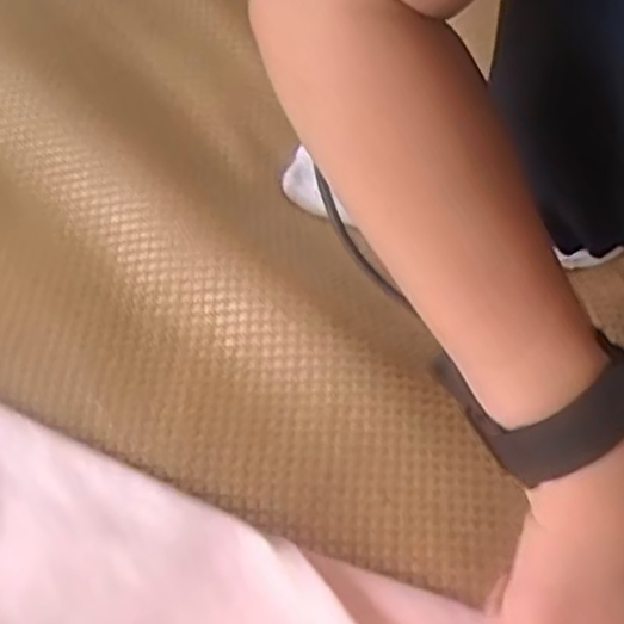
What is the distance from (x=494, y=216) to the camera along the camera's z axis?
1.015 ft

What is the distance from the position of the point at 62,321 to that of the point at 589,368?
289 mm

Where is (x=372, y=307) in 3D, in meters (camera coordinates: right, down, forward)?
(0.034, -0.004, 0.498)

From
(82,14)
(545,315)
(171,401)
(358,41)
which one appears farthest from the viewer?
(82,14)

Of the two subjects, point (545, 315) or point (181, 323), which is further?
point (181, 323)

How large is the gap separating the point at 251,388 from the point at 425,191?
200mm

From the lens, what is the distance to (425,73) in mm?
286

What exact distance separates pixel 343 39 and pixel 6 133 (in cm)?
33.9

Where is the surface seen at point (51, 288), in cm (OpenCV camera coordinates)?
(-14.5, -1.4, 49.6)

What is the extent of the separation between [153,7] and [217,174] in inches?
6.33

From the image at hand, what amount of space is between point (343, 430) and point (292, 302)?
7.1cm

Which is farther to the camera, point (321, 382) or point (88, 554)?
point (321, 382)

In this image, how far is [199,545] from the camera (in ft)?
1.41

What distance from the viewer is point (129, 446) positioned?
1.495ft

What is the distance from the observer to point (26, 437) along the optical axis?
45.0 cm

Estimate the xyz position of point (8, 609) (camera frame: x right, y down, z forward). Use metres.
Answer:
(-0.130, 0.125, 0.407)

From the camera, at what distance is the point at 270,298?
483 millimetres

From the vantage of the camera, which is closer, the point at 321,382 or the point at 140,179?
the point at 321,382

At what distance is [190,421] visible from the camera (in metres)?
0.46

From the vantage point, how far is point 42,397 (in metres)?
0.47

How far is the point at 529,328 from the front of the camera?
31.7 centimetres

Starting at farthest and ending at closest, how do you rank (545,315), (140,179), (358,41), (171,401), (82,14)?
(82,14) → (140,179) → (171,401) → (545,315) → (358,41)

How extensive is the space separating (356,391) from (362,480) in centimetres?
4.4
